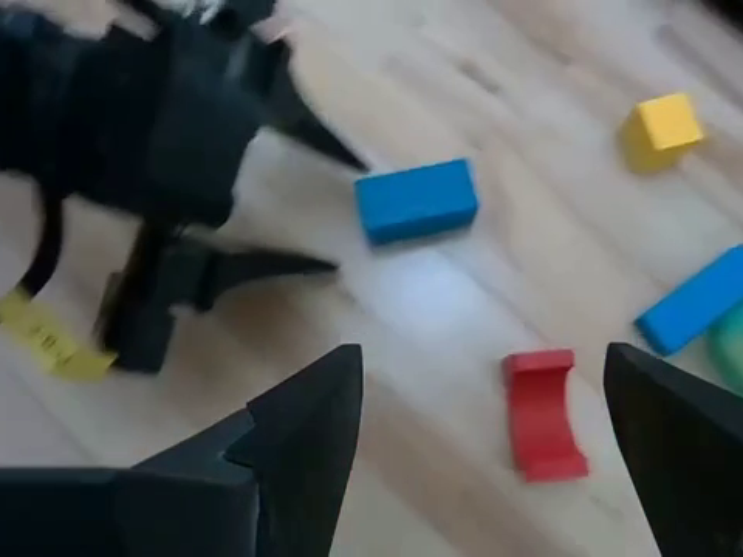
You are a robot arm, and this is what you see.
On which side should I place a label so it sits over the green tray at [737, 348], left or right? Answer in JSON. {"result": "right"}
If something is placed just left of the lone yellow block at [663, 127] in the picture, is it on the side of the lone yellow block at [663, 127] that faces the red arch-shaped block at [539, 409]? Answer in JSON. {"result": "yes"}
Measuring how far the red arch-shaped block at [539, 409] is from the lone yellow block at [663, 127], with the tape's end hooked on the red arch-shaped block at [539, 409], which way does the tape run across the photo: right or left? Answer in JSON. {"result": "right"}
